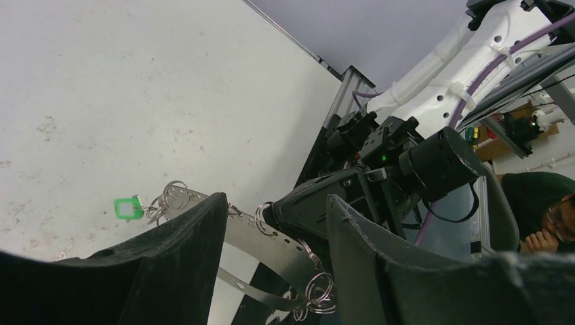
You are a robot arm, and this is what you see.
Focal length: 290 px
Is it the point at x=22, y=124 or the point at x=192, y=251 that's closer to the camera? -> the point at x=192, y=251
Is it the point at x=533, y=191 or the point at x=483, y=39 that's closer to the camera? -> the point at x=483, y=39
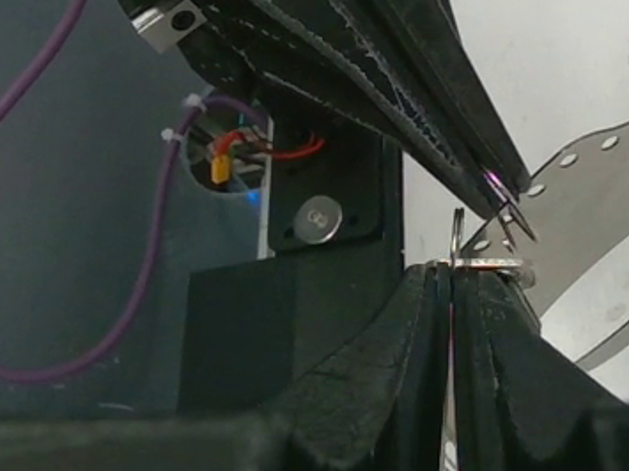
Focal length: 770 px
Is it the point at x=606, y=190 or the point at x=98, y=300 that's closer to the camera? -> the point at x=606, y=190
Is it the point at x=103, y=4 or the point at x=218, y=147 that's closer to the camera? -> the point at x=218, y=147
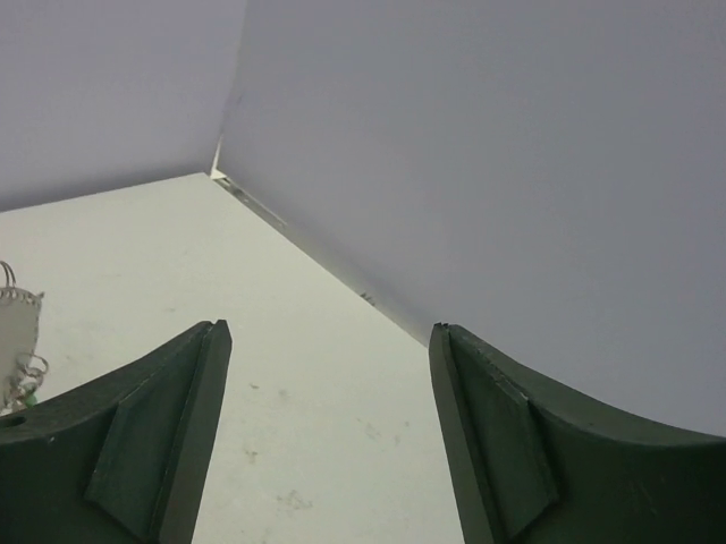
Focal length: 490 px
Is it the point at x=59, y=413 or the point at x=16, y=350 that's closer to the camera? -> the point at x=59, y=413
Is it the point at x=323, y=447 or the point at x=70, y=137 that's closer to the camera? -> the point at x=323, y=447
